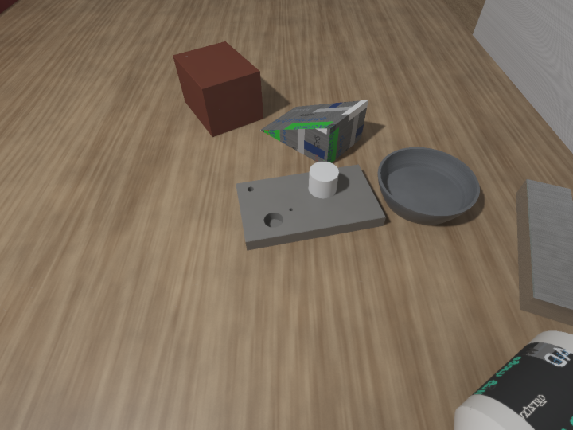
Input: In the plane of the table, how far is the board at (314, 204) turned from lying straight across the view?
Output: Approx. 12 degrees.
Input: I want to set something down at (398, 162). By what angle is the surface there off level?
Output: Approx. 68 degrees.
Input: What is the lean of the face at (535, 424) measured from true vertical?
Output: Approx. 85 degrees.
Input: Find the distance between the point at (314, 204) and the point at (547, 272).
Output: Approx. 22 centimetres.
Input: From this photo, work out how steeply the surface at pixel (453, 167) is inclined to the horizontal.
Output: Approx. 71 degrees.
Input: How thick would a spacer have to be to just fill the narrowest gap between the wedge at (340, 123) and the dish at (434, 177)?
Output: Approx. 6 centimetres.
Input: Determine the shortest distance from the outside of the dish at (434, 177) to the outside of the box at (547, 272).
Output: Approx. 5 centimetres.
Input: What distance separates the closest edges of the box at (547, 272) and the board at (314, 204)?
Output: Approx. 13 centimetres.
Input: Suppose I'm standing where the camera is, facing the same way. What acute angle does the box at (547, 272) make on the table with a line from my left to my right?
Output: Approx. 68 degrees.
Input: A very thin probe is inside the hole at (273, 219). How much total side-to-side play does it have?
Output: Approx. 2 centimetres.
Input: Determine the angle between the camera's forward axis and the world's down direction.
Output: Approx. 40 degrees.
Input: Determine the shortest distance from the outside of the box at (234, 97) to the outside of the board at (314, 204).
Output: Approx. 11 centimetres.
